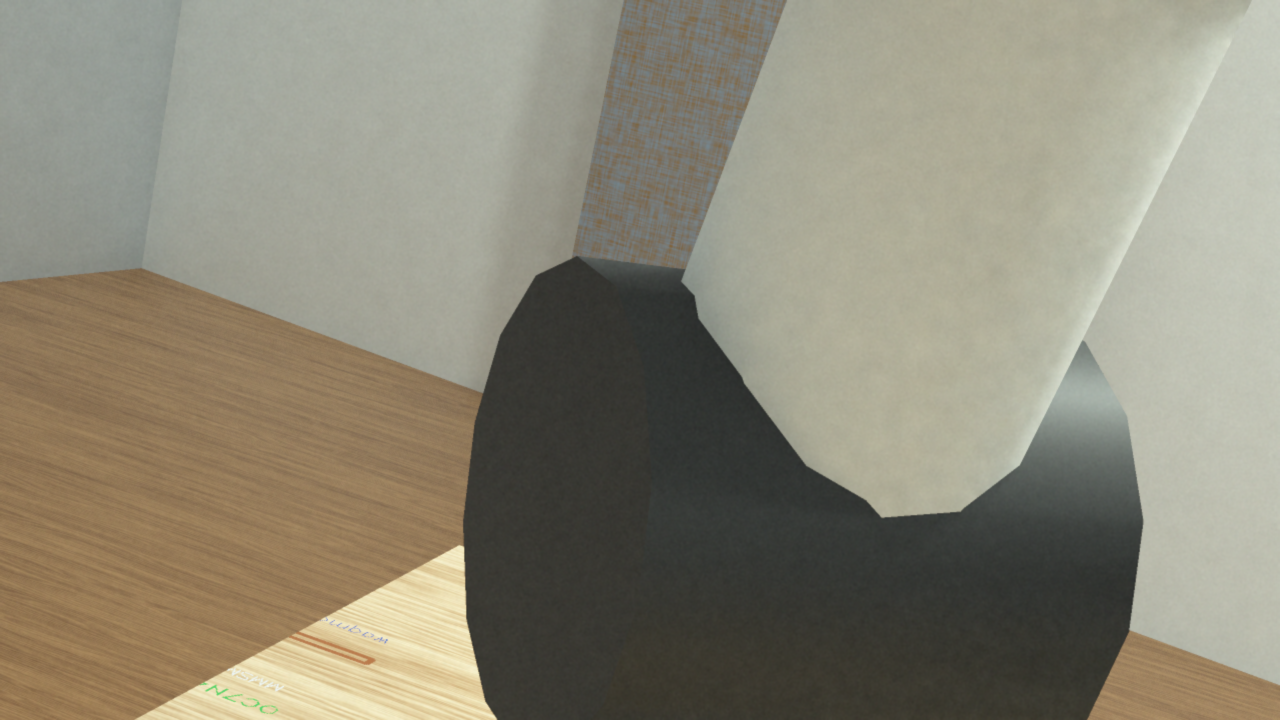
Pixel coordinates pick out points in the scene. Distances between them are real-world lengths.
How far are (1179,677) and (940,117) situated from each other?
3256mm

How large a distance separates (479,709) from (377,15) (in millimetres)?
3632

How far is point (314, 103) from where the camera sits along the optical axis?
4393 millimetres

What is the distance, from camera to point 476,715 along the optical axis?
0.781 meters

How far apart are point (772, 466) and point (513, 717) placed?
0.270ft

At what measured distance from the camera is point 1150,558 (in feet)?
11.811

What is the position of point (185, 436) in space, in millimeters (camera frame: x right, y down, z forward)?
(-783, 132, 3598)

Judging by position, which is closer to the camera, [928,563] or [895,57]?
[895,57]

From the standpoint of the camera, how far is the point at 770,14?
11.811 feet

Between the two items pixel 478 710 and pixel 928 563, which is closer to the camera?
pixel 928 563

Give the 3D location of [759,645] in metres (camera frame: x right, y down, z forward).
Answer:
(0.022, 0.053, 0.385)

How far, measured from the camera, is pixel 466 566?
45.5 cm

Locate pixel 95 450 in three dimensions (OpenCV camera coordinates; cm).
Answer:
(-89.4, 14.9, 343.2)

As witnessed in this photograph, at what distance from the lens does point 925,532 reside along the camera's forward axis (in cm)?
39.4

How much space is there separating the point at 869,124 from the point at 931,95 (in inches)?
0.50

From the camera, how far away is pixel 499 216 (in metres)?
4.192

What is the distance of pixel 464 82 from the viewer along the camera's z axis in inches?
165.32

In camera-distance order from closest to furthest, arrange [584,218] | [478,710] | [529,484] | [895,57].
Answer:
[895,57]
[529,484]
[478,710]
[584,218]

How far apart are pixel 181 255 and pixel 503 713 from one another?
4319 millimetres

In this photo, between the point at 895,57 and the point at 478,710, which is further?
the point at 478,710

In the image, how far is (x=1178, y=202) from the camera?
3511mm

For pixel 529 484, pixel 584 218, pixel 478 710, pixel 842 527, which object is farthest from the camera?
pixel 584 218
